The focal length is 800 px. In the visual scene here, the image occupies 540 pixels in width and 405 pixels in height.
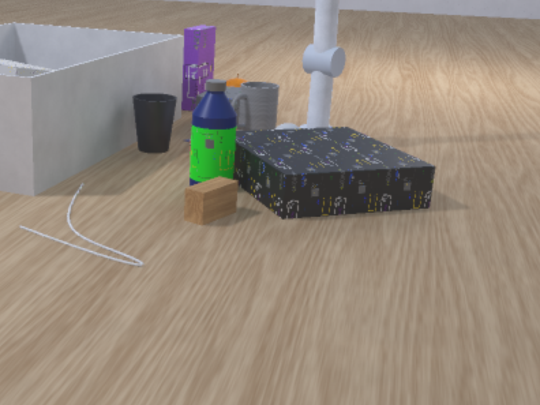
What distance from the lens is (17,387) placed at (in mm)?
638

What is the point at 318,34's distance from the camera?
1429 millimetres

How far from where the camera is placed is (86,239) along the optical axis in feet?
3.161

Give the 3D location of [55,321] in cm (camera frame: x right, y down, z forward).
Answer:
(-20.8, 11.5, 75.7)

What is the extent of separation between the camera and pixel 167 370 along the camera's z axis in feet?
2.262

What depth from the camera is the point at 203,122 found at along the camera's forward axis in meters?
1.159

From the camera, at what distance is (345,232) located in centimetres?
106.6

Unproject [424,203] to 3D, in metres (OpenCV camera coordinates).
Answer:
(0.218, 0.002, 1.184)

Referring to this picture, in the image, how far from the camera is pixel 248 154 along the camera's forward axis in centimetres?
118.7

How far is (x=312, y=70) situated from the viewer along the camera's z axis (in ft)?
4.769

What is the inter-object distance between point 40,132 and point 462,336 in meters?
0.635

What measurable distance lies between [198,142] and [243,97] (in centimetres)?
34.7
